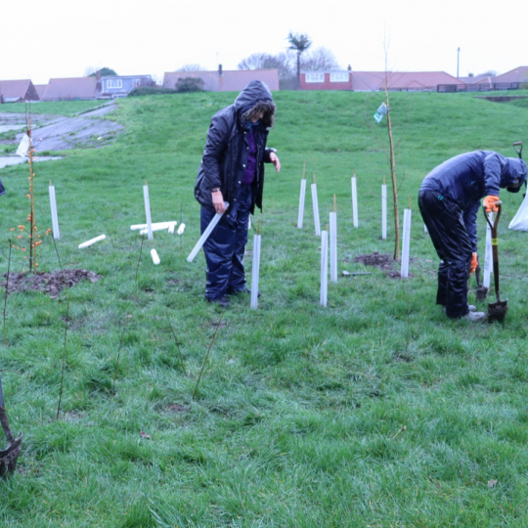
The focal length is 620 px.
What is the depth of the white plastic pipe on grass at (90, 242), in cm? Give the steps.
Opposite edges: (78, 248), (105, 235)
True size: about 43.8 cm
Size in pixels = sqrt((105 - 78)^2 + (248 - 235)^2) = 30 px
Distance = focal length * true size / size in pixels = 620 * 43.8 / 30 = 905.2 cm
